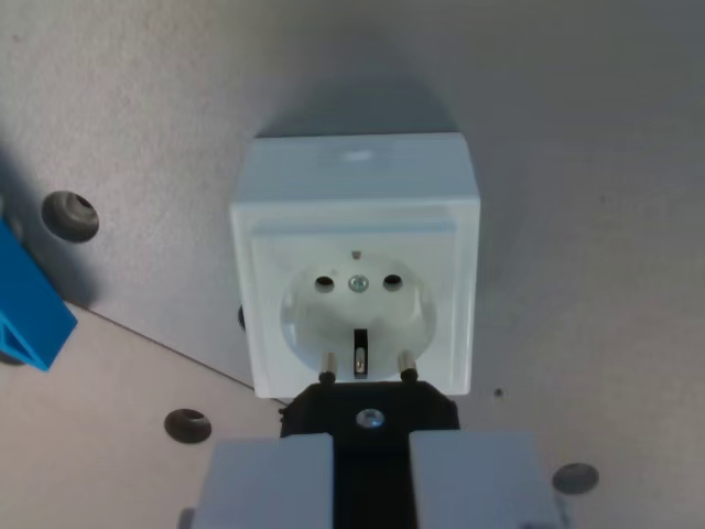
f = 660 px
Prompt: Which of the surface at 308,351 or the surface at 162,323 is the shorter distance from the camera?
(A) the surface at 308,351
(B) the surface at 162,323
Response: (A)

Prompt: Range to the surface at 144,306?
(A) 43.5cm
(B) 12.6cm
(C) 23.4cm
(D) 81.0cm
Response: (C)

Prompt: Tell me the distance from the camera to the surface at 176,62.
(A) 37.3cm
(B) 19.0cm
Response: (B)

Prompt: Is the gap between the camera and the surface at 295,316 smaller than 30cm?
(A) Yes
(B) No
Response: (A)

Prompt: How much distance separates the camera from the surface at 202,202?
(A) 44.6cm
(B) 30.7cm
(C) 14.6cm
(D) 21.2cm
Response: (D)

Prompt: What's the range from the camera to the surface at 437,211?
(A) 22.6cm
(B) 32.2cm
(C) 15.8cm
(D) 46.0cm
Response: (C)

